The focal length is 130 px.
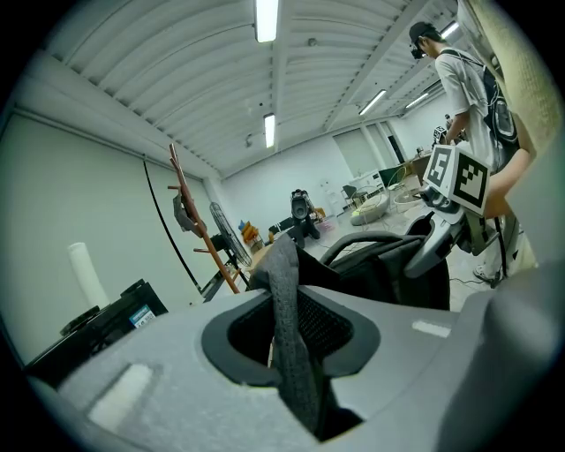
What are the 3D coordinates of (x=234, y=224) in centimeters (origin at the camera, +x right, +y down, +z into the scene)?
(-130.1, 6.7, 329.5)

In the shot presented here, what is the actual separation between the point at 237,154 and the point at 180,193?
10.951 ft

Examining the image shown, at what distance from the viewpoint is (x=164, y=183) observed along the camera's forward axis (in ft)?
5.11

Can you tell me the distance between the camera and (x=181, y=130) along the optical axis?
5.213 ft

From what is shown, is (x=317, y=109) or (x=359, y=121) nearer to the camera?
(x=317, y=109)

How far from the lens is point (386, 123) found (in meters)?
4.28

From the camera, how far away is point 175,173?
6.346 feet

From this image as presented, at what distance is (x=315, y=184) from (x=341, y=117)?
2.43 meters

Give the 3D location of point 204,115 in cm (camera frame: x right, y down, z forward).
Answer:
(-128.4, -170.6, 158.5)

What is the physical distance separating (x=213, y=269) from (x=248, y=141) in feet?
8.45

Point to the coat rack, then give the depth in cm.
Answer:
(206, 235), 65.9 cm

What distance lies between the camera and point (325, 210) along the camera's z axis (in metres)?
4.12

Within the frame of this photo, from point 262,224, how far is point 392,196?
344.9 centimetres

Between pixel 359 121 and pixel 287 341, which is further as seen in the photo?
pixel 359 121

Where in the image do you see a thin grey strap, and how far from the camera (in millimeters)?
[285,300], 95 millimeters

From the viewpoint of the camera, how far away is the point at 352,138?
4.22 metres

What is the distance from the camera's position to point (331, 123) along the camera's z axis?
3.50 metres

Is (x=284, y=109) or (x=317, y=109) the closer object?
(x=284, y=109)

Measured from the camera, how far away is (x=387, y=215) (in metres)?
2.15
